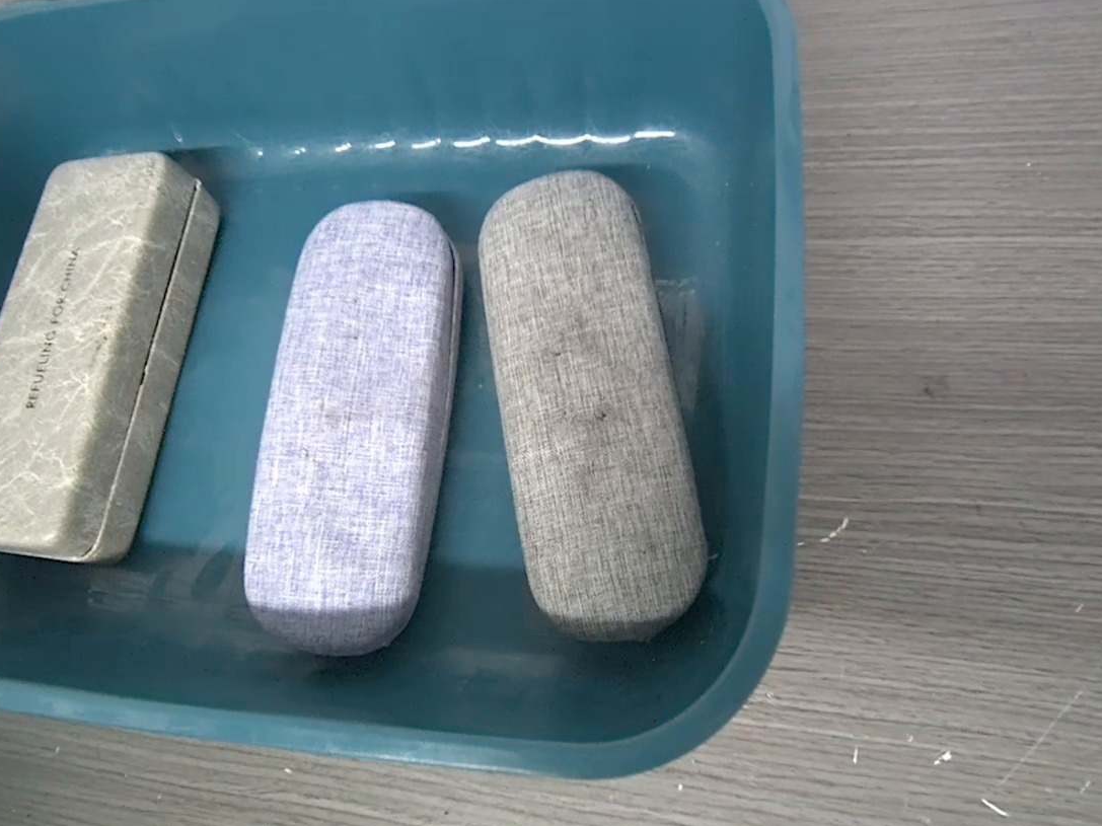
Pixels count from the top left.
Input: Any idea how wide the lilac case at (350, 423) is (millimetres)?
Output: 61
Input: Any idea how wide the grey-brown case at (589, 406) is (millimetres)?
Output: 56
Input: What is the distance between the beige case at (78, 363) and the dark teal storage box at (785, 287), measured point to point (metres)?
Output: 0.248
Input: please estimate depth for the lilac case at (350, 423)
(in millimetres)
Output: 229
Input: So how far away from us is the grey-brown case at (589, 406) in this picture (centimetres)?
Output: 21.2
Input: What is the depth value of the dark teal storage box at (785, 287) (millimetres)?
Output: 178
